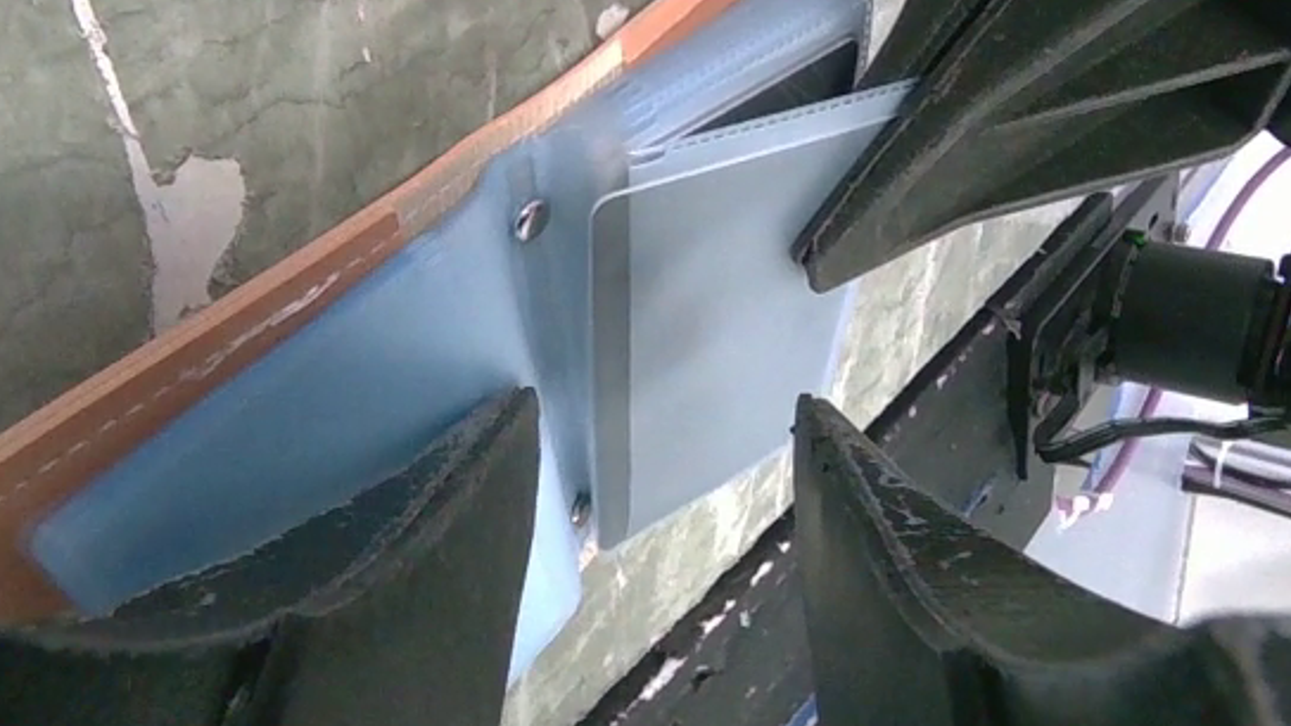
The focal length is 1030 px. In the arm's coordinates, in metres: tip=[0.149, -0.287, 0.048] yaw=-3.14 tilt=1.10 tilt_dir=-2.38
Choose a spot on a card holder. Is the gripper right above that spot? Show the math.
Card holder: at (466, 321)
Going straight down, the gripper lands at: (579, 392)
Error right in the image: about -0.017 m
Error up in the image: about 0.013 m
Image right, in the arm's axes = (cos(yaw), sin(yaw)) = (cos(-3.14), sin(-3.14)) = (-1.000, -0.002)
Image up, in the arm's axes = (-sin(yaw), cos(yaw)) = (0.002, -1.000)
Move = error right * image right + error up * image up = -0.017 * (-1.000, -0.002) + 0.013 * (0.002, -1.000) = (0.017, -0.013) m
New position = tip + move = (0.149, -0.287) + (0.017, -0.013) = (0.166, -0.300) m
Distance to move = sqrt(0.017^2 + (-0.013)^2) = 0.021 m
Lined up (within 0.02 m)? 0.021 >= 0.02, so no
